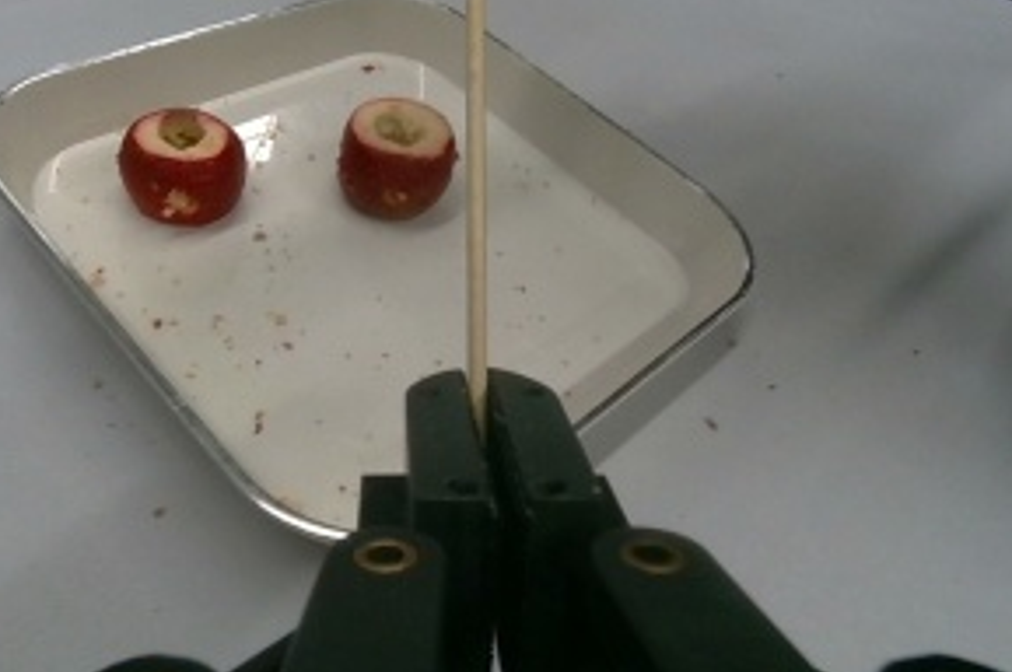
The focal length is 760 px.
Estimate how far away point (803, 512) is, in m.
0.171
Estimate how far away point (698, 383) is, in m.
0.189
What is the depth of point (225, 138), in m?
0.179
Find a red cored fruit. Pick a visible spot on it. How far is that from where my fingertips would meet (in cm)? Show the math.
Where the fingertips would meet: pixel (461, 442), depth: about 11.4 cm
Red cored fruit: pixel (180, 155), depth: about 17.3 cm
Ahead = object depth - fingertip depth = 17.3 - 11.4 = 5.9 cm
Right of the fingertips: about -5.9 cm
Down from the fingertips: about -6.1 cm
Straight-line distance = sqrt(ahead^2 + right^2 + down^2) = sqrt(5.9^2 + (-5.9)^2 + (-6.1)^2) = 10.3 cm
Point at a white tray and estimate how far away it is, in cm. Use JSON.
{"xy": [285, 313], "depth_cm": 17.4}
